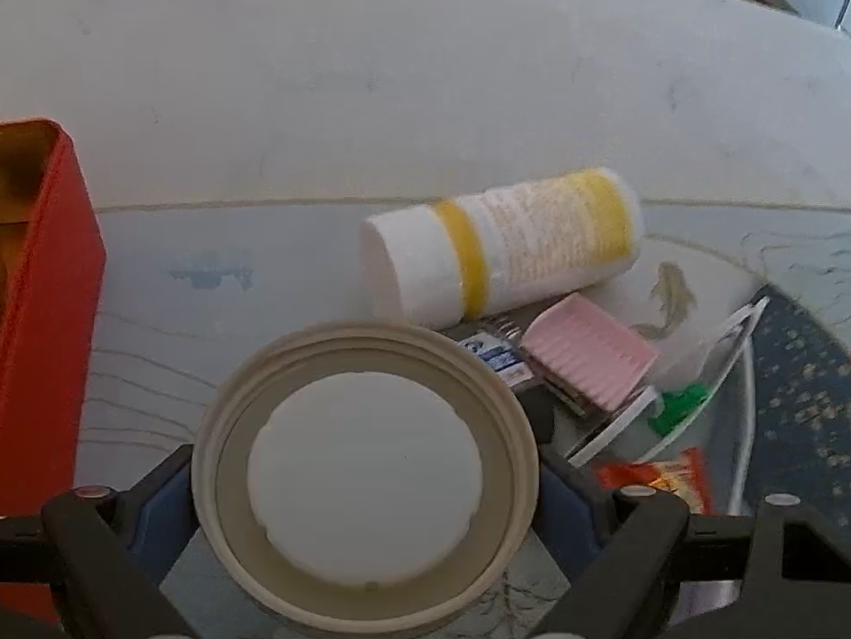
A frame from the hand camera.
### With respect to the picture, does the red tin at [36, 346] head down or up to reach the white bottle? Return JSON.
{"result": "up"}

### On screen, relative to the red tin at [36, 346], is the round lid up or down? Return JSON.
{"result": "down"}

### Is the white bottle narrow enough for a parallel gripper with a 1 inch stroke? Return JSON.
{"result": false}

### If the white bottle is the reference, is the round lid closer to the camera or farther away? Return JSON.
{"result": "closer"}

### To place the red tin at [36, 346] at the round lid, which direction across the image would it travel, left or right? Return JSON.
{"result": "right"}

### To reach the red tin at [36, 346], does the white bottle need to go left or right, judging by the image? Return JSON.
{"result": "left"}

